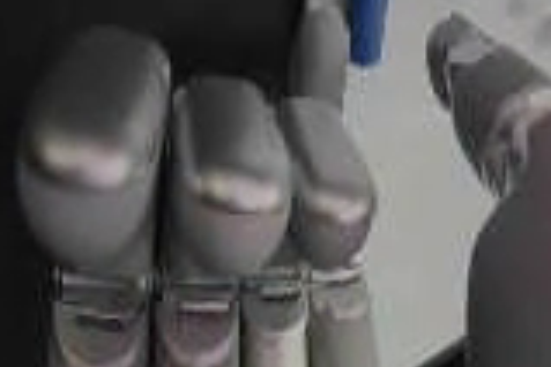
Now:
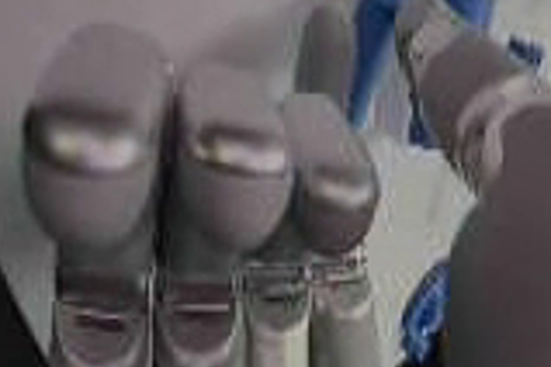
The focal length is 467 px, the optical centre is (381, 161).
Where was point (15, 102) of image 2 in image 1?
out of view
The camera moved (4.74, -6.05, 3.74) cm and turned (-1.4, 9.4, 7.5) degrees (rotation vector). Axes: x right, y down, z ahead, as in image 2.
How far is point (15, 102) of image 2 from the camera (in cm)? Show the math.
Match in image 1: out of view, so can't triangulate
Depth ≈ 8.9 cm
